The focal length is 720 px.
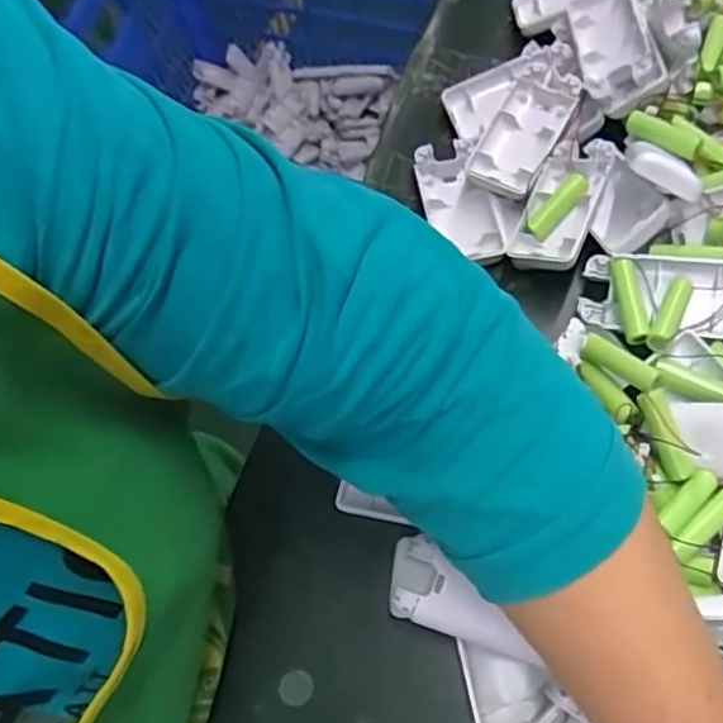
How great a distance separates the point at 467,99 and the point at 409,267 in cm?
30.5

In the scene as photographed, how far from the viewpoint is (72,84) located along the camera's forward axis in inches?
8.95

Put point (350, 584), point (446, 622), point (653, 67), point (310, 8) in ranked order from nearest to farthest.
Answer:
point (446, 622) → point (350, 584) → point (653, 67) → point (310, 8)

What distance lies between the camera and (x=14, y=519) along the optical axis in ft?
0.721

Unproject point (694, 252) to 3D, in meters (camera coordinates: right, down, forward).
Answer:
(0.197, -0.065, 0.403)

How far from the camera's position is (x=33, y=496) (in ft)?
0.751

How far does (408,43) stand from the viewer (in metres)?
1.339

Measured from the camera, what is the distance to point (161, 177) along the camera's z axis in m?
0.233

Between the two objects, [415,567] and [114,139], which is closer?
[114,139]

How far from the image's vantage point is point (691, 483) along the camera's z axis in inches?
13.65

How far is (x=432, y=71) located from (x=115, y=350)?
0.403 m

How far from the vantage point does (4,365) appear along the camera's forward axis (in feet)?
0.734

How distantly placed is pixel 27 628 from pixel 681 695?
23.0 centimetres

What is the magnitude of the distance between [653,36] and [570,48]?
0.199 feet

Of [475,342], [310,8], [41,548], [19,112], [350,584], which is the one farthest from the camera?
[310,8]

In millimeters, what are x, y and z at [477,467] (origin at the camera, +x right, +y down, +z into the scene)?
(44, 40, 264)

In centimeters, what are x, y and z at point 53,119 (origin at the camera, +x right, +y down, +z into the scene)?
(-8.0, -6.4, 21.7)

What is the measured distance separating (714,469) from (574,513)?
0.140 metres

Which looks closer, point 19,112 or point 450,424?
point 19,112

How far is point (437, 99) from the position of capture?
543 mm

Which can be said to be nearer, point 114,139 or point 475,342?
point 114,139

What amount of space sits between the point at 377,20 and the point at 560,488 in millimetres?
1257

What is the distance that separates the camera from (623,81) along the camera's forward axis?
466mm
